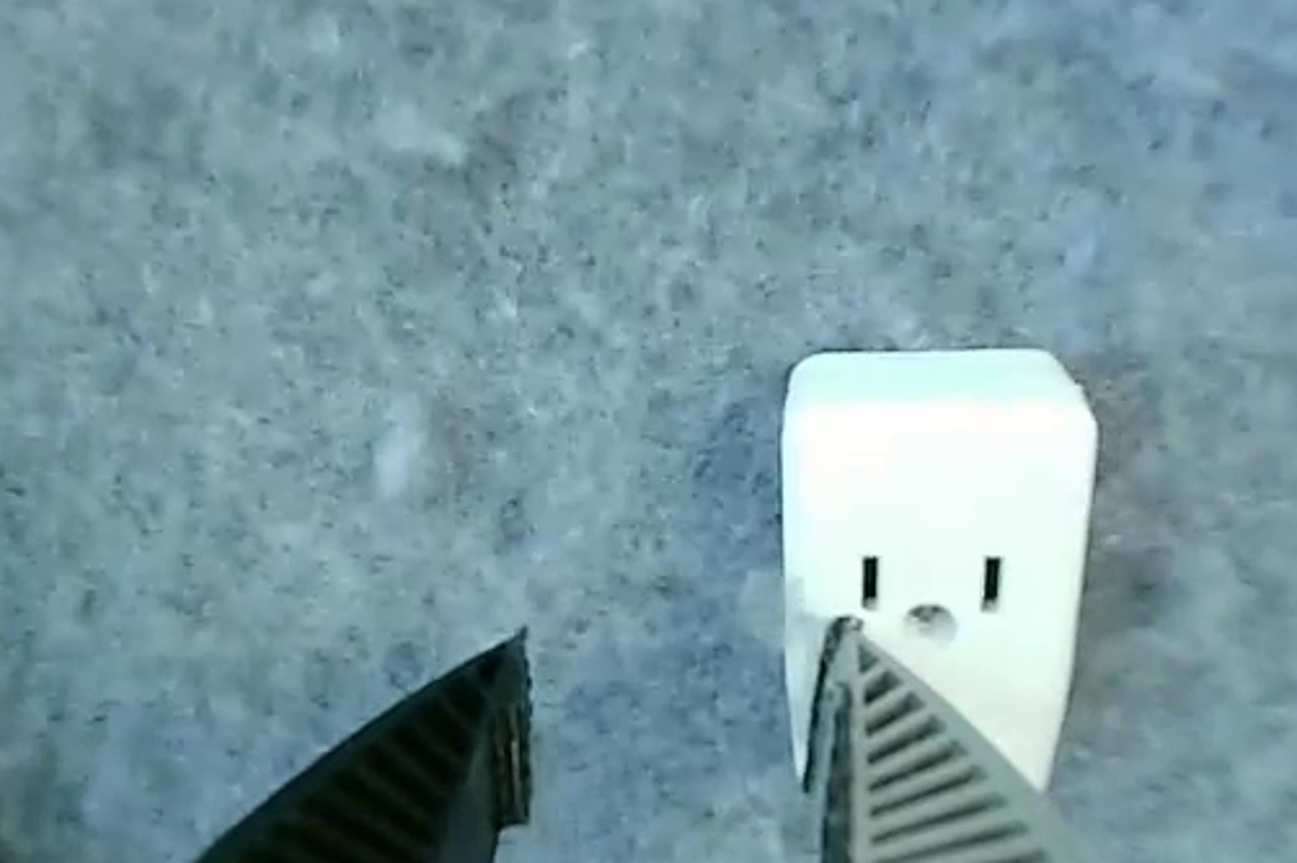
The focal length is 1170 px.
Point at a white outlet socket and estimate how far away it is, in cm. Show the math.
Pixel: (936, 528)
Edge pixels: (784, 569), (1083, 569)
Apparent size = 1083 - 784 = 299 px
True size ≈ 3.3 cm
Distance = focal length * true size / apparent size = 1170 * 3.3 / 299 = 12.9 cm
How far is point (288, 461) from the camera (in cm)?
14.4
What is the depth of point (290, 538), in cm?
14.8
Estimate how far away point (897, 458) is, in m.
0.127
